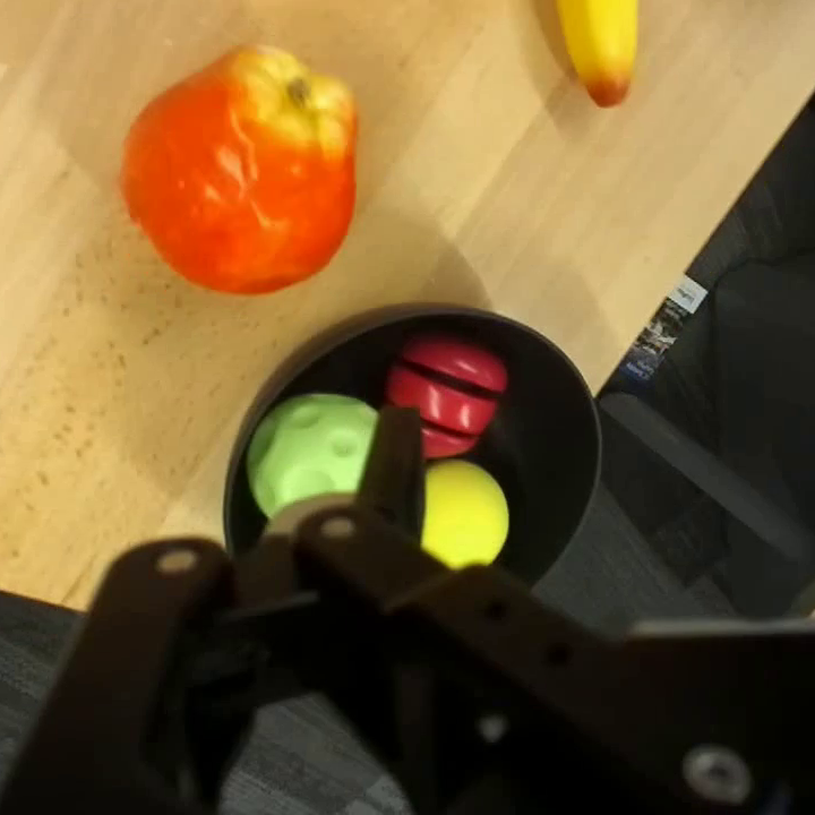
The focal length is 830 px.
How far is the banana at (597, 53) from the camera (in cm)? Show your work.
Real size ≈ 2.9 cm
Endpoints: (569, 53), (635, 53)
Size in pixels = 635 − 569 = 66 px
Depth = focal length × real size / size in pixels = 830 × 2.9 / 66 = 36.5 cm
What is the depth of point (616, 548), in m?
1.52
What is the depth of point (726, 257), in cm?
136.7
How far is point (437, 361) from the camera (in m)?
0.39
